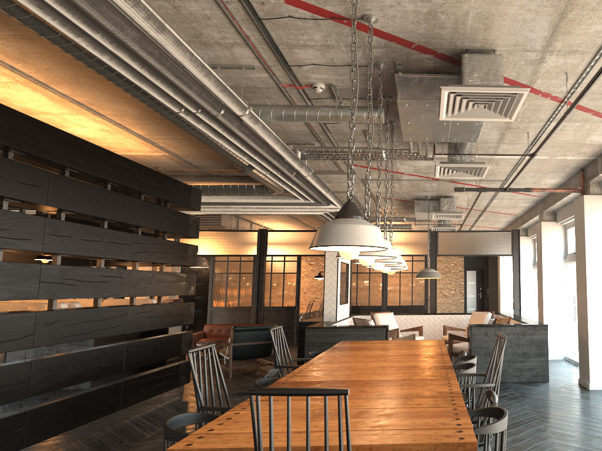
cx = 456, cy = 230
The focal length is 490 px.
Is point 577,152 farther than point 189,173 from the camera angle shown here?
No

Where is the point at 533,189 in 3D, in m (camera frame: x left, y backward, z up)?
(-1.11, -7.02, 0.58)

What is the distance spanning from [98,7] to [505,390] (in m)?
5.81

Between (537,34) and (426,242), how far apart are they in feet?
27.6

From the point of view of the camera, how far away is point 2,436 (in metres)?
3.63

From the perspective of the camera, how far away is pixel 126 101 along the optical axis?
4508 mm

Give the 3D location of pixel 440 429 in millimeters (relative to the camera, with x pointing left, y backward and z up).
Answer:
(62, -2030, -827)

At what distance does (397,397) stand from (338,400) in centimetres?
98

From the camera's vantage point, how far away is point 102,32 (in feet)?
8.61

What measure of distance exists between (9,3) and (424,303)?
34.3 feet

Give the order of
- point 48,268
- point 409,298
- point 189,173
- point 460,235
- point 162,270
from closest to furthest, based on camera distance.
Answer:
point 48,268, point 162,270, point 189,173, point 460,235, point 409,298

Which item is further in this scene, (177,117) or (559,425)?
(559,425)

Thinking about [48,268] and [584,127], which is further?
[584,127]

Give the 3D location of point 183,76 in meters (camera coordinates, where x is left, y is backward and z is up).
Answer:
(1.76, -3.15, 0.99)

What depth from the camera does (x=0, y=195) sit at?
3620 millimetres

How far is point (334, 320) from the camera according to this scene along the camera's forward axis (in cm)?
823

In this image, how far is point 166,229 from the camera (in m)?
5.90

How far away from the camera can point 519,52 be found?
142 inches

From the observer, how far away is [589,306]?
6.73m

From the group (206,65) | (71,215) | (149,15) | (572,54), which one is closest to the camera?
(149,15)

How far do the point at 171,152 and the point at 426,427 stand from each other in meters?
5.69

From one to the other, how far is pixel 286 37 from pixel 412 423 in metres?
2.70

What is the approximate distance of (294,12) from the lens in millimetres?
3075
